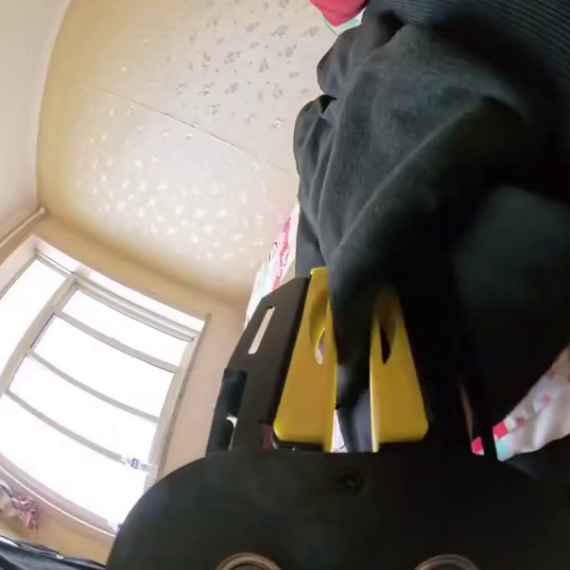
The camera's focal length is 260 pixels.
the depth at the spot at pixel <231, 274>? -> It's roughly 2.28 m from the lens.
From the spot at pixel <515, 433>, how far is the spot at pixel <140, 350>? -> I get 2.43 m.
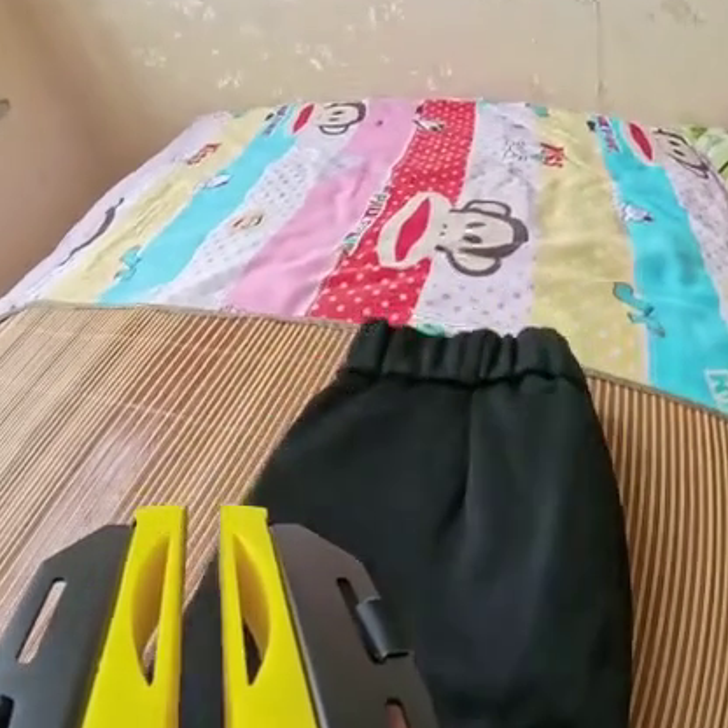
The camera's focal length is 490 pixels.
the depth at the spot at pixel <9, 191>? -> It's roughly 1.07 m from the lens.
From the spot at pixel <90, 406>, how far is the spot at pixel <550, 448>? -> I get 0.44 m.
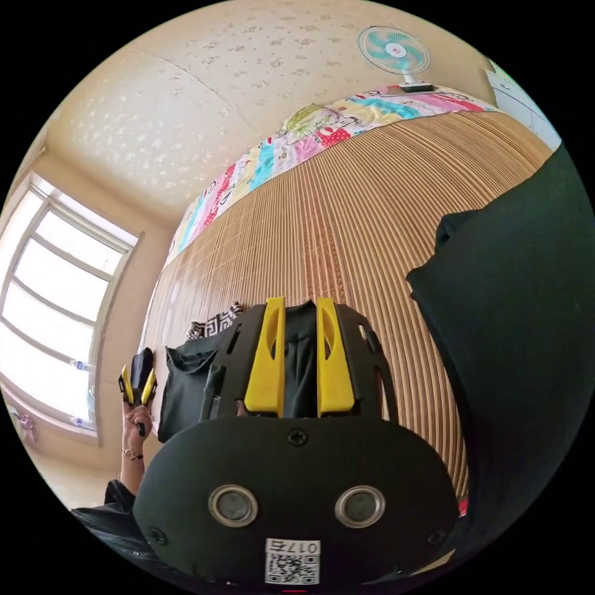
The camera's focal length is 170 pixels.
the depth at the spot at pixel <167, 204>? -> It's roughly 1.21 m from the lens.
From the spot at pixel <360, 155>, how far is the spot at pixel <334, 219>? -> I get 0.25 m.
